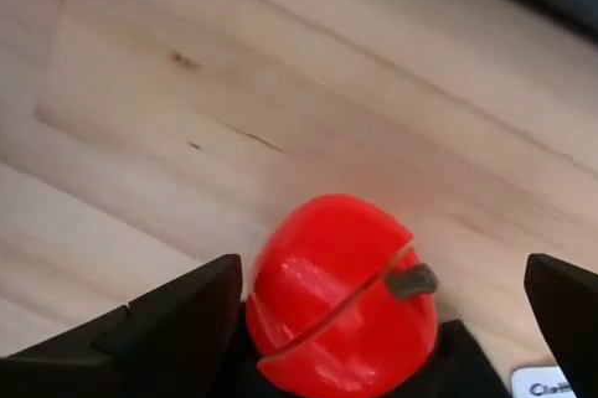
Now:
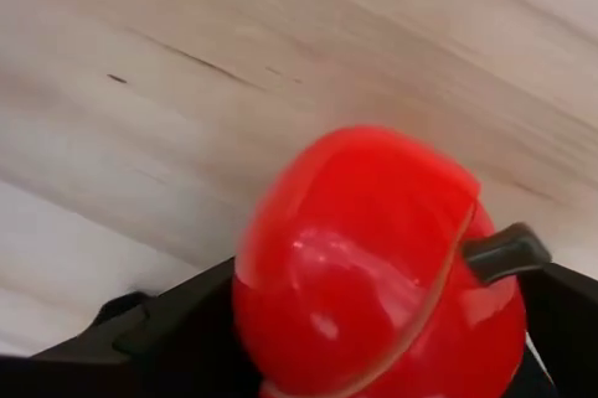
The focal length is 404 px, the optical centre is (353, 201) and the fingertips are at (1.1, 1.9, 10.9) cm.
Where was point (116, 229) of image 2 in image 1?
[180, 251]
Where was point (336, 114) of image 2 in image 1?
[344, 174]
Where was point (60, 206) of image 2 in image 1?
[143, 232]
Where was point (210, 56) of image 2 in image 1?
[259, 133]
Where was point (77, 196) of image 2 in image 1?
[156, 226]
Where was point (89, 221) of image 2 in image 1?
[163, 244]
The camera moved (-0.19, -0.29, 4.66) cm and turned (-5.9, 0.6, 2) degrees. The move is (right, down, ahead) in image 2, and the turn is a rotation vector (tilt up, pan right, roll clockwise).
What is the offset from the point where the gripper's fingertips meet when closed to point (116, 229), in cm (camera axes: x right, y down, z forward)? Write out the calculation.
Match in image 1: (180, 251)
Lens distortion: small
Without the rotation = (180, 251) rotated by (5.9, -0.6, -2) degrees = (178, 215)
Disparity in x = 178 - 116 = 62 px
Pixels from centre = 178 - 353 = -175 px
Depth = (focal length * move right - pixels from centre * move ahead) / disparity = (404 * (-0.19) - (-175) * 4.66) / 62 = (-76.76 - (-815.5)) / 62 = 738.74 / 62 = 11.9 cm
Right of the camera = (x - centre x) * depth / focal length = (116 - 353) * 11.9 / 404 = -7.0 cm
Down from the camera = (y - centre y) * depth / focal length = (229 - 201) * 11.9 / 404 = 0.8 cm
From the fingertips = (right, down, depth) - fingertips = (-7.0, 0.8, 11.9) - (1.1, 1.9, 10.9) = (-8.1, -1.1, 1.0) cm
If I closed now, would that point be between the fingertips? no
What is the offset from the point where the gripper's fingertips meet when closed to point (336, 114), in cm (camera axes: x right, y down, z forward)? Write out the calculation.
Match in image 1: (344, 174)
Lens distortion: small
Without the rotation = (344, 174) rotated by (5.9, -0.6, -2) degrees = (338, 132)
Disparity in y = 132 - 114 = 18 px
Pixels from centre = 132 - 201 = -69 px
Depth = (focal length * move down - pixels from centre * move ahead) / disparity = (404 * (-0.29) - (-69) * 4.66) / 18 = (-117.16 - (-321.54)) / 18 = 204.38 / 18 = 11.4 cm
Right of the camera = (x - centre x) * depth / focal length = (336 - 353) * 11.4 / 404 = -0.5 cm
Down from the camera = (y - centre y) * depth / focal length = (114 - 201) * 11.4 / 404 = -2.5 cm
From the fingertips = (right, down, depth) - fingertips = (-0.5, -2.5, 11.4) - (1.1, 1.9, 10.9) = (-1.6, -4.4, 0.5) cm
If I closed now, would that point be between the fingertips? no
